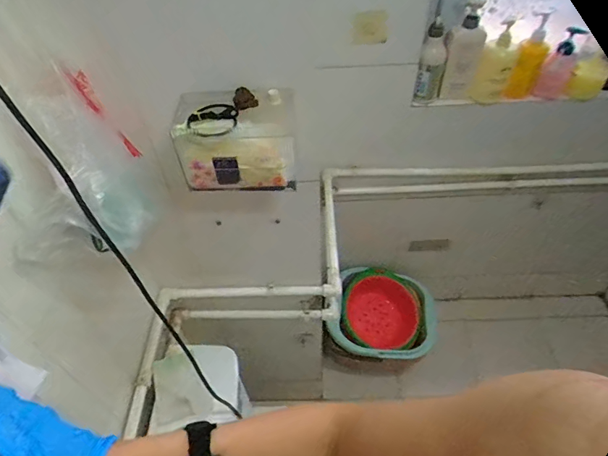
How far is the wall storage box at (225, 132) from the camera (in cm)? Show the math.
Opposite edges: (171, 138), (294, 138)
Actual span: about 17.8 cm
Span in pixels = 294 - 171 = 123 px
Focal length: about 430 px
Depth = focal length * actual span / span in pixels = 430 * 17.8 / 123 = 62.2 cm
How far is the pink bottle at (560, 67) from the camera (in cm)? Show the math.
Opposite edges: (577, 27), (543, 99)
Actual span: about 21.8 cm
Span in pixels = sqrt((577 - 543)^2 + (99 - 27)^2) = 80 px
Depth = focal length * actual span / span in pixels = 430 * 21.8 / 80 = 117.2 cm
